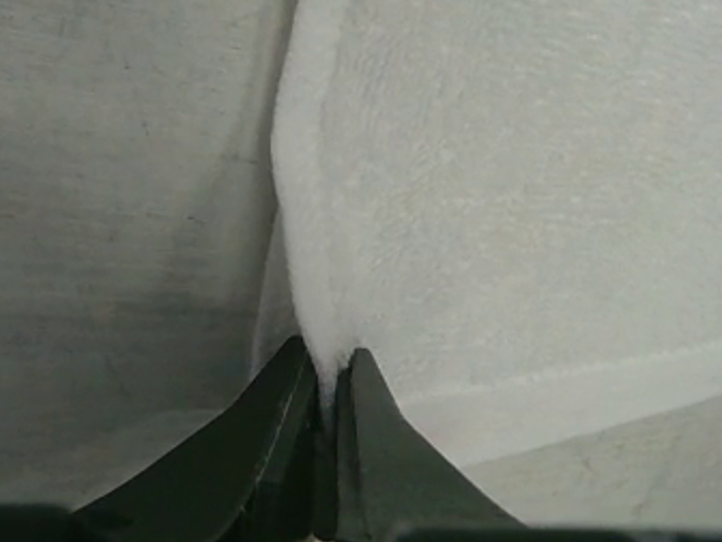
Still short of the white towel at pixel (665, 115) after the jaws advance 0.02 meters straight ahead?
Answer:
Yes.
Are the gripper and the white towel at pixel (665, 115) aligned to within 0.03 meters?
Answer:
No.
